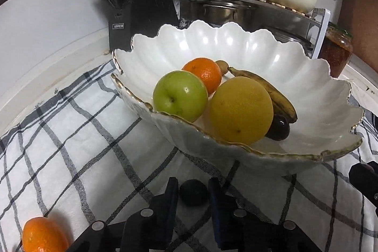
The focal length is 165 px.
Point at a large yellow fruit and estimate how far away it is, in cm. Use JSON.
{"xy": [241, 111], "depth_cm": 11.0}
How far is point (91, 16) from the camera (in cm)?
23.6
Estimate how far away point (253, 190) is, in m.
0.126
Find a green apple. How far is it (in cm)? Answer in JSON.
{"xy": [180, 96], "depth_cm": 12.6}
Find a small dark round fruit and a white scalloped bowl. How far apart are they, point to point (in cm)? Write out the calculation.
Small dark round fruit: at (194, 192), depth ~ 11.4 cm
White scalloped bowl: at (315, 79), depth ~ 18.3 cm
Difference in the image plane ~ 22.3 cm
Depth difference = 18.3 - 11.4 = 6.9 cm
Total distance = sqrt(difference in the image plane**2 + depth difference**2) = sqrt(22.3**2 + 6.9**2) = 23.3 cm
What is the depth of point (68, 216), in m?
0.102
